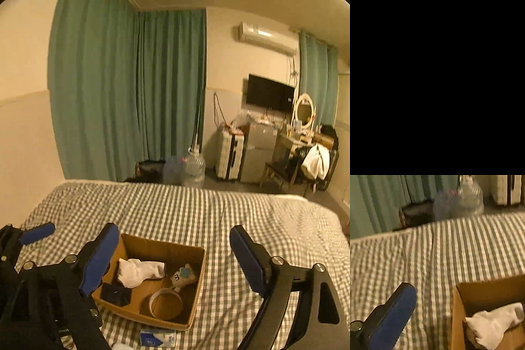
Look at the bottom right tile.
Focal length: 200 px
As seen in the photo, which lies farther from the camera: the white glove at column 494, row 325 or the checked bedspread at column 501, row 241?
The checked bedspread.
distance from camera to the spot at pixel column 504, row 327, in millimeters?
Around 324 millimeters.
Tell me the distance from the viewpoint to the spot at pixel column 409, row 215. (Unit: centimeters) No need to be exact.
Around 210 centimeters.
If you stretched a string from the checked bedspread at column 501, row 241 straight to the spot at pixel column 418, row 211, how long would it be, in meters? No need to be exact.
Around 1.72 meters.
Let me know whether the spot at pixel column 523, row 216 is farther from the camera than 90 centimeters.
Nope.
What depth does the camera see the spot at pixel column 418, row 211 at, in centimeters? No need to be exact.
Around 211 centimeters.
